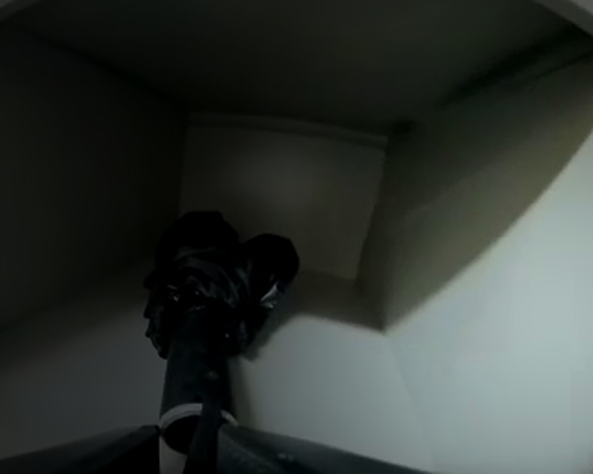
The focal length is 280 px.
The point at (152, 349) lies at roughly 15.3 cm from the camera.
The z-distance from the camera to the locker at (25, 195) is 12.9 cm.
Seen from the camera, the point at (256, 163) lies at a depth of 41.1 cm.
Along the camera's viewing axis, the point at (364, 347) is 23.6 cm out.
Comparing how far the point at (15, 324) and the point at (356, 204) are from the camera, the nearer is the point at (15, 324).
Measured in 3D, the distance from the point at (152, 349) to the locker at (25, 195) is 14.0 cm.
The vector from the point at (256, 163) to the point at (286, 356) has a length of 29.5 cm.
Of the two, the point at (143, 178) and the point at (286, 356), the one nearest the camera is the point at (286, 356).
